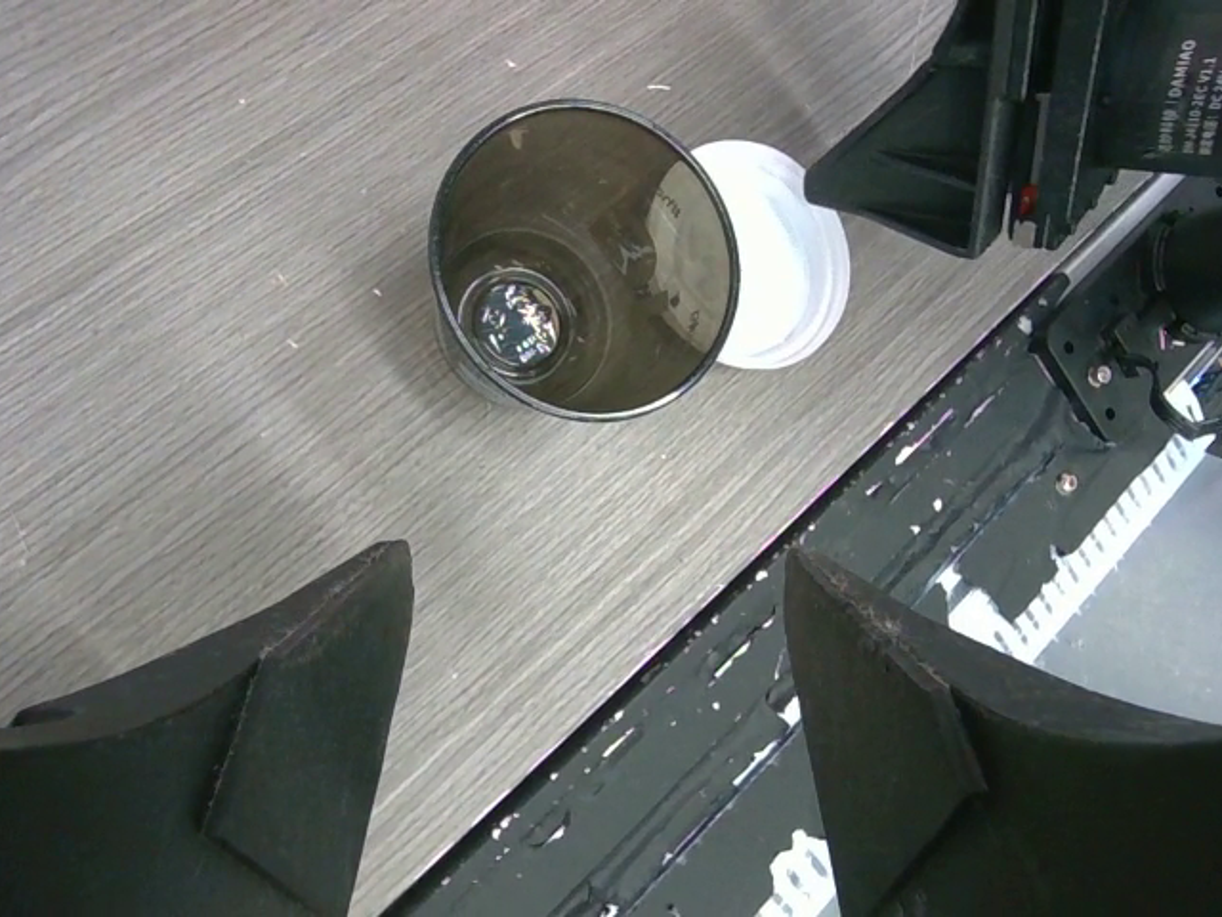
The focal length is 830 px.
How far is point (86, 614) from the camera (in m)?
0.262
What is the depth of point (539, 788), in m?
0.308
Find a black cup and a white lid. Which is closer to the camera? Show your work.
Black cup: pixel (583, 253), depth ≈ 29.4 cm
White lid: pixel (785, 230), depth ≈ 34.2 cm
Compare the depths: 29.4 < 34.2
Closer to the camera: black cup
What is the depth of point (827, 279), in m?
0.344
